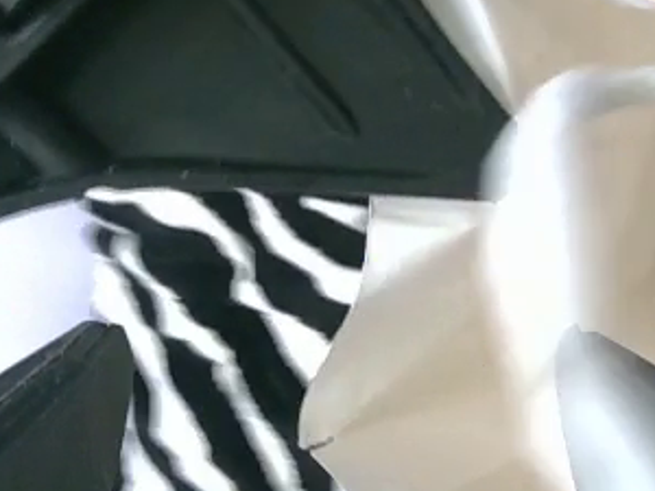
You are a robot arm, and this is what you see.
what is distance of the point at <175, 433> to the camera
approximately 0.612 metres
what is distance of the point at <501, 147> to the camera
approximately 0.159 metres
what is distance of the point at <138, 33> to the camera
approximately 0.141 metres
